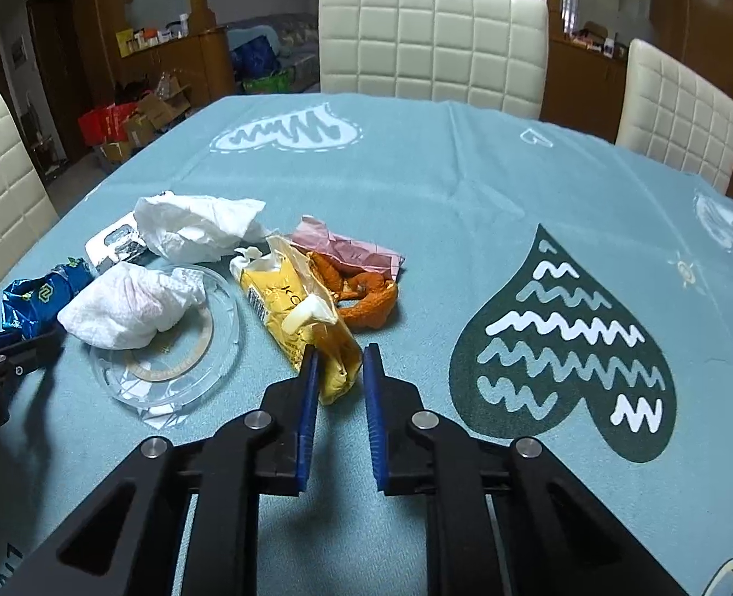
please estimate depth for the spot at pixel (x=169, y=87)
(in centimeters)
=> 156.6 centimeters
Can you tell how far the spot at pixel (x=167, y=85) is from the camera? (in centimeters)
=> 155.9 centimeters
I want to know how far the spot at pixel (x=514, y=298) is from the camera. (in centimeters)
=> 17.8 centimeters
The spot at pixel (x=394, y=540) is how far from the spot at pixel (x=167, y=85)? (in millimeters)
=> 2405 millimeters
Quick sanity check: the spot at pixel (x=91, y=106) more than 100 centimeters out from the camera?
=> yes
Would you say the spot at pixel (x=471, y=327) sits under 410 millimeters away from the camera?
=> yes
